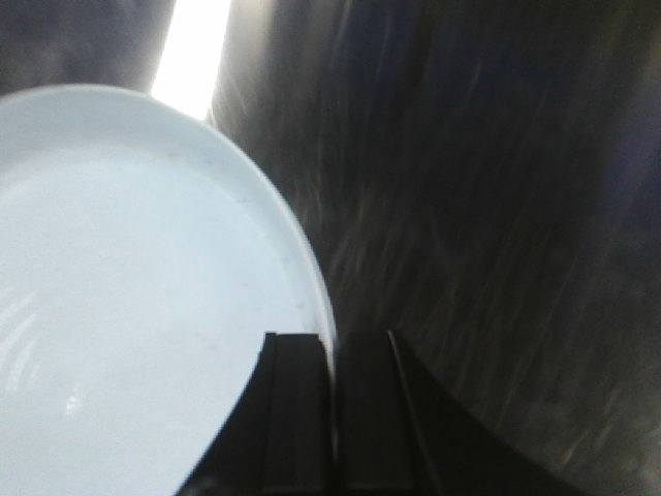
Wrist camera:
**Question:** Does the spot at pixel (412, 30) lie farther from the camera than the spot at pixel (652, 380)? Yes or no?
**Answer:** yes

**Question:** Does the spot at pixel (221, 39) lie farther from the camera than the spot at pixel (539, 285)? Yes or no?
**Answer:** yes

**Question:** What distance is there between the spot at pixel (412, 30) and the spot at pixel (652, 380)? In inches, please.
**Answer:** 7.2 in

**Question:** What's the depth of the spot at pixel (392, 41) in this frame? In inches, please.
**Answer:** 9.8 in

**Question:** Depth reading at the spot at pixel (579, 136)? In inches, please.
**Answer:** 9.1 in

**Question:** What depth does the camera see the spot at pixel (651, 167) at? In inches, please.
**Answer:** 8.9 in

**Question:** Using depth, how far is the spot at pixel (221, 39) from the spot at pixel (651, 167)? In inches, please.
**Answer:** 8.1 in

**Question:** What's the as-the-crow-flies distance from the spot at pixel (539, 285) to the spot at pixel (392, 41)? In inches, please.
**Answer:** 5.2 in

